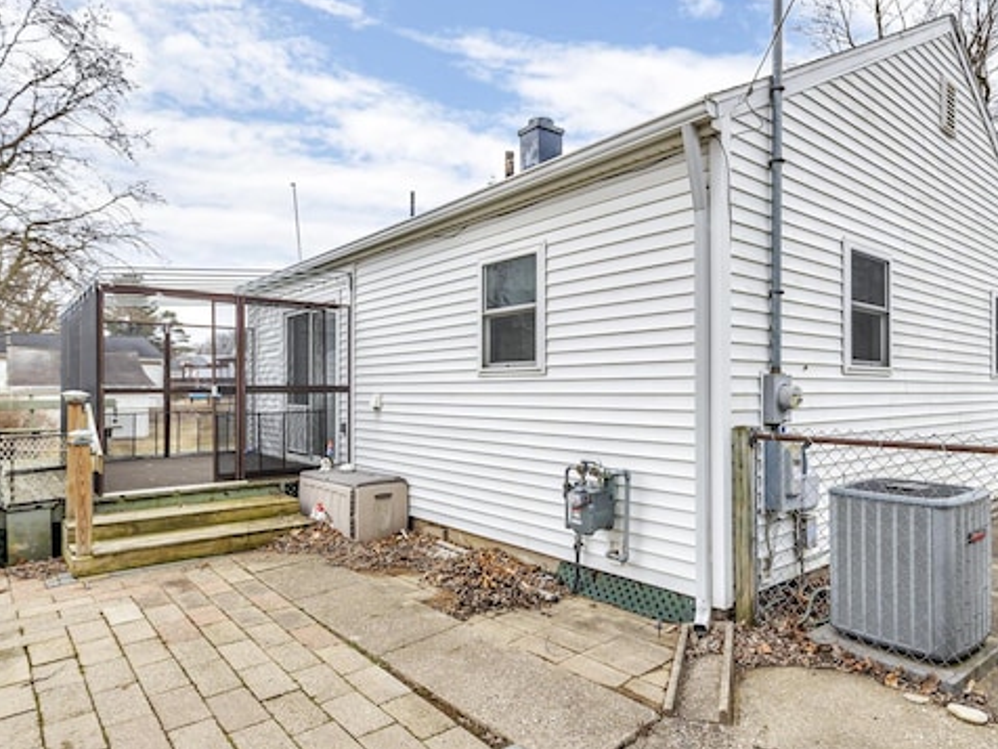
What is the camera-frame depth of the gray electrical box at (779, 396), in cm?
408.6
